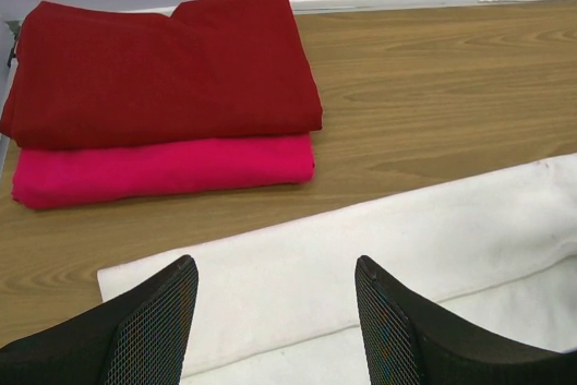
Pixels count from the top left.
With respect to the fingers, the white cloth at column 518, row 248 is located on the right.
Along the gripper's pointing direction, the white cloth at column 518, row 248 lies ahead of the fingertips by 138 mm.
